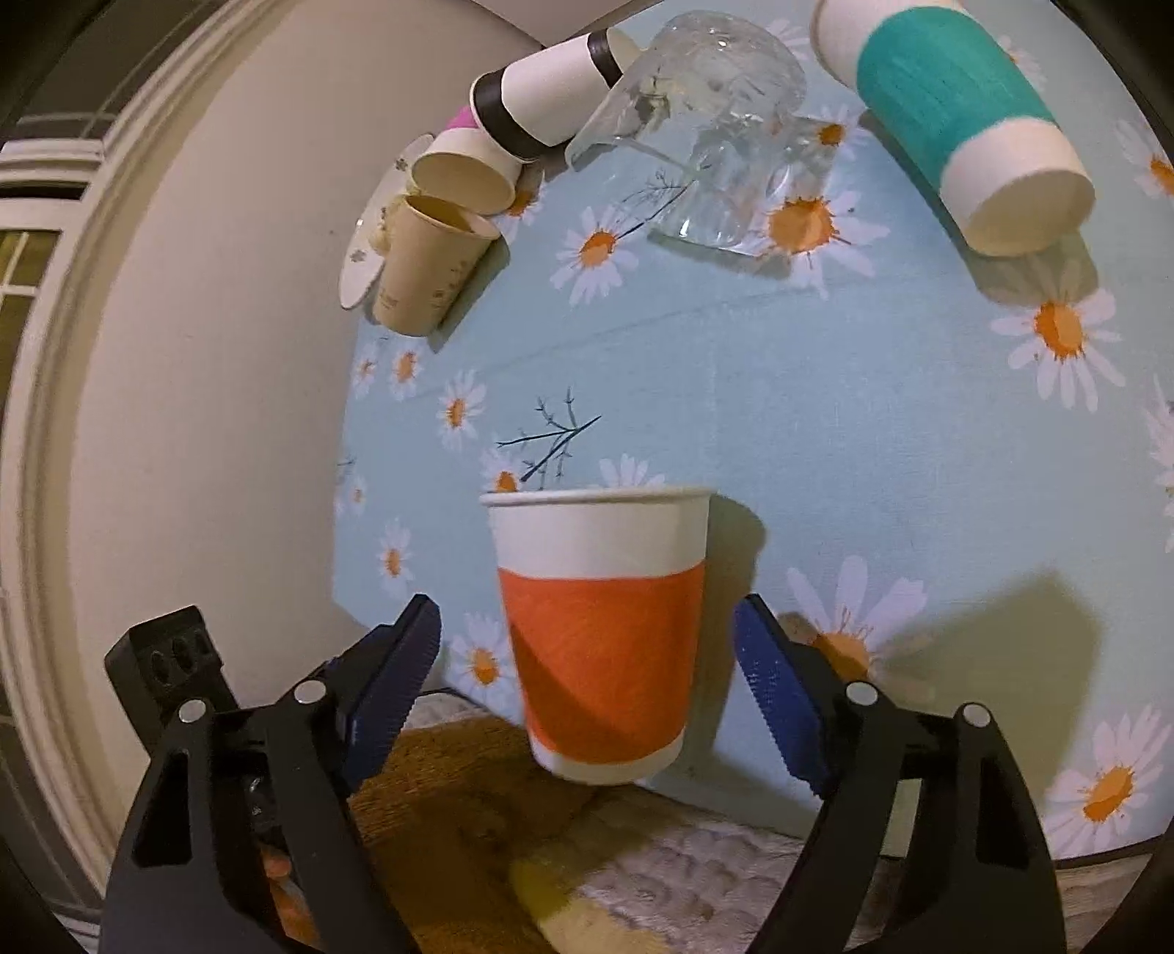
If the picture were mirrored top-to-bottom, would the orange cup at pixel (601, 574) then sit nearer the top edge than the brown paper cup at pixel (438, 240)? yes
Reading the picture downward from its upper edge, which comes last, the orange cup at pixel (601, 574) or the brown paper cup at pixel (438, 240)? the orange cup
